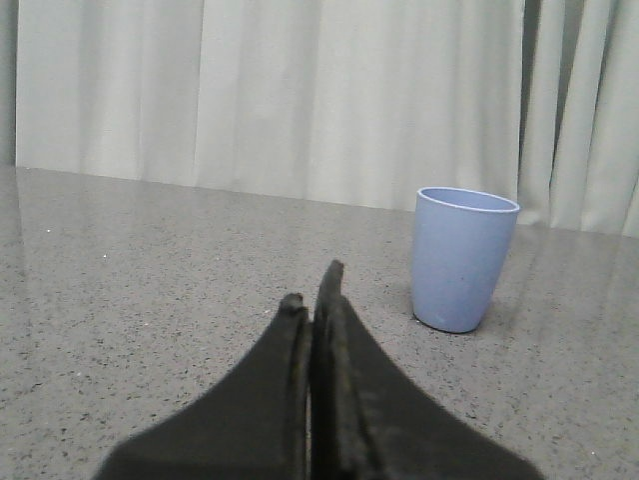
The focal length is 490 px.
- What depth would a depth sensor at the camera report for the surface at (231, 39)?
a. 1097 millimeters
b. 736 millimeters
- b
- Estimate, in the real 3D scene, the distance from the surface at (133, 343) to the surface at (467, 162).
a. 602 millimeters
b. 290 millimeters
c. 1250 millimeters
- a
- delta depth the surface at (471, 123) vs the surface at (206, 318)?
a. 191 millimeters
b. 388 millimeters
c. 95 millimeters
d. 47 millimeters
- b
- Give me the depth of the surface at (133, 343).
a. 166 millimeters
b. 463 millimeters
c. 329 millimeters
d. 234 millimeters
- c
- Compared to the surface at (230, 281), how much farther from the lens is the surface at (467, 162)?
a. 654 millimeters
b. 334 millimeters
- b
